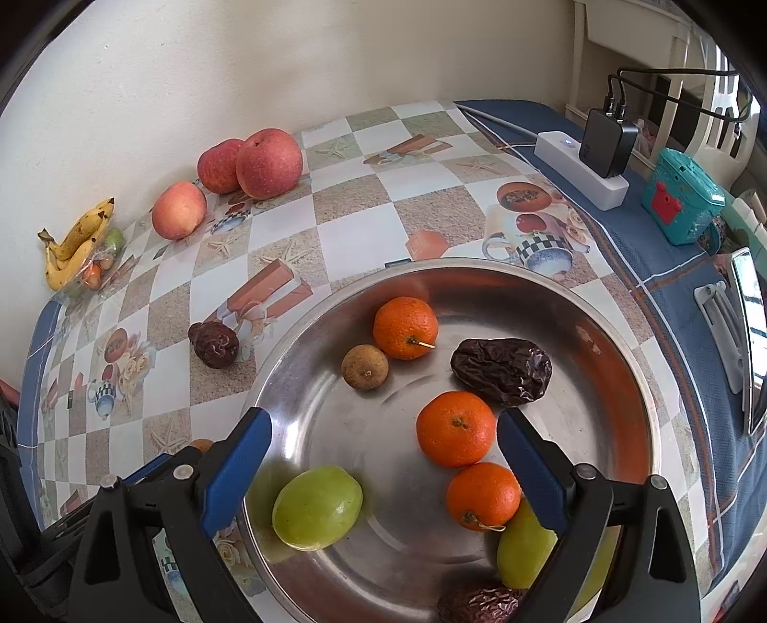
Operator: To grasp the small brown fruit at (363, 366), what opening width is needed?
1: 0.113 meters
2: 0.026 meters
3: 0.054 meters
Robot: 2
Operator: Find the distance between the small brown fruit at (363, 366) and the charger at (605, 161).
1: 0.284 meters
2: 0.402 meters
Robot: 1
